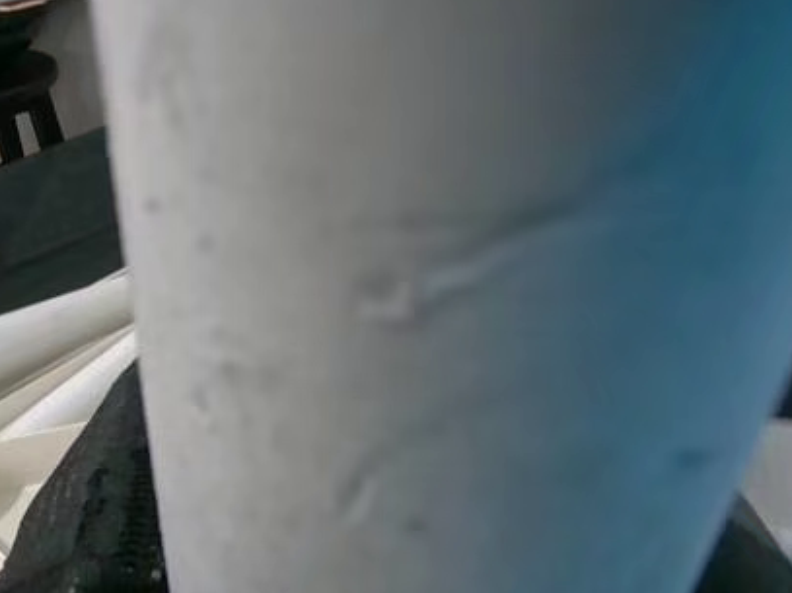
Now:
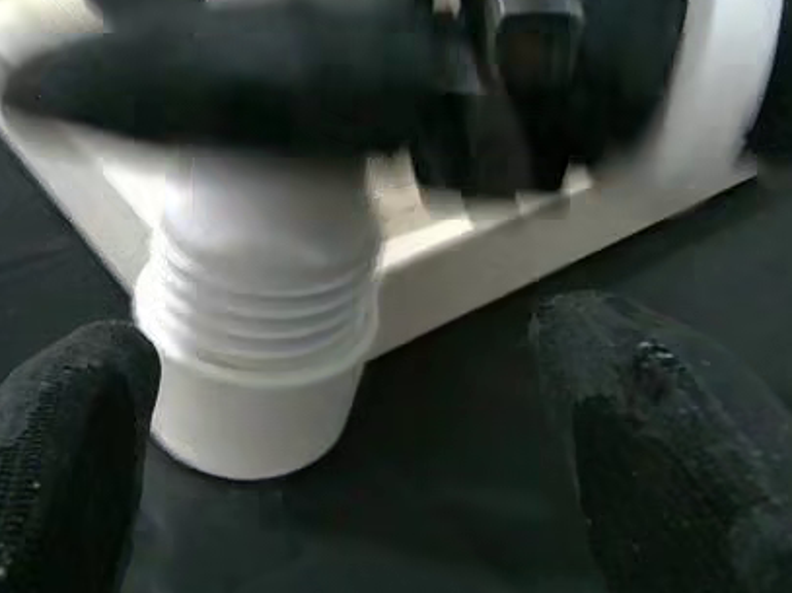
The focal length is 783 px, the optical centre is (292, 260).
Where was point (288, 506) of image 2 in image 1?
out of view
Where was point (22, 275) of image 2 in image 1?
out of view
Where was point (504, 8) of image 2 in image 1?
out of view
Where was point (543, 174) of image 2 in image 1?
out of view
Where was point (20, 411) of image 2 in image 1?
on the gripper
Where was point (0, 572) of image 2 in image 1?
on the gripper
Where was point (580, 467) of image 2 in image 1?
on the gripper
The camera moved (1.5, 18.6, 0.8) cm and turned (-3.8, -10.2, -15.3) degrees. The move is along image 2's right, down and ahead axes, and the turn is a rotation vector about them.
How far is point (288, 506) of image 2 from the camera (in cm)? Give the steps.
In image 1: out of view, so can't triangulate
Estimated depth ≈ 19.8 cm
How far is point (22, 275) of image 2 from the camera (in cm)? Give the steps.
In image 1: out of view, so can't triangulate
Estimated depth ≈ 24.3 cm
